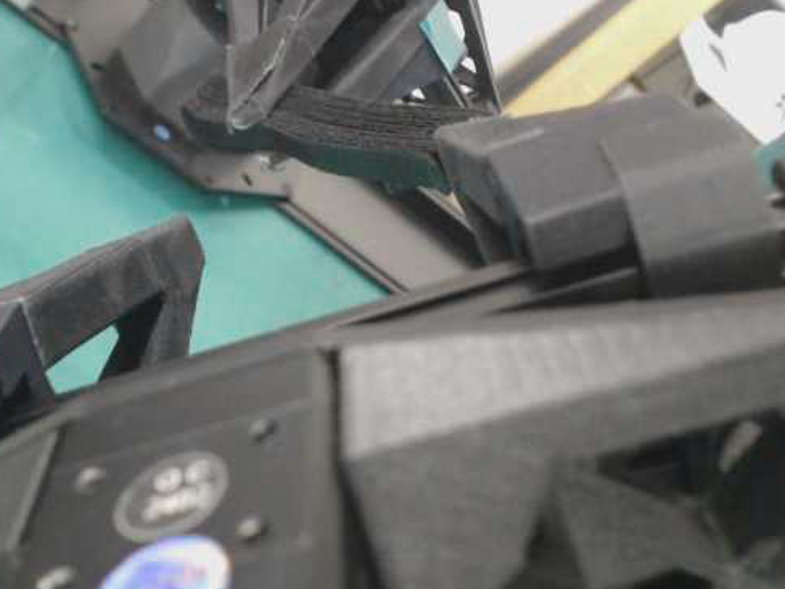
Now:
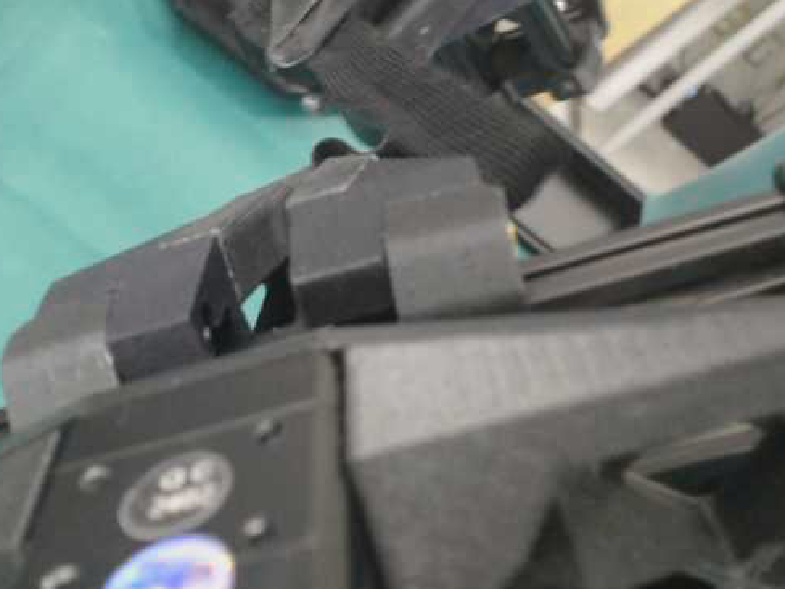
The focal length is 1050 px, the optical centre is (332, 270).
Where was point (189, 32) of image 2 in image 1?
[115, 137]
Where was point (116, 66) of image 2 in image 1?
[47, 168]
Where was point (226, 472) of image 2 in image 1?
moved
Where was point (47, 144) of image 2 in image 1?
out of view
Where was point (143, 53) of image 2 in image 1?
[73, 156]
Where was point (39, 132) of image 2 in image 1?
out of view
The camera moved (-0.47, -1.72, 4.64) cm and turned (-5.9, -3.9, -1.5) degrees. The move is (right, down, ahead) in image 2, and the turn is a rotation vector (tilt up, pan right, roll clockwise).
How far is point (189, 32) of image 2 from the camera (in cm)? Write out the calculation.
Match in image 1: (115, 137)
Lens distortion: small
Without the rotation = (115, 137) rotated by (5.9, 3.9, 1.5) degrees = (190, 23)
Parallax in y = 23 - 32 = -9 px, too small to triangulate
Estimated depth ≈ 69.3 cm
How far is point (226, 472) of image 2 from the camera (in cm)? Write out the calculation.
Match in image 1: it moved, so can't triangulate
Estimated depth ≈ 8.8 cm
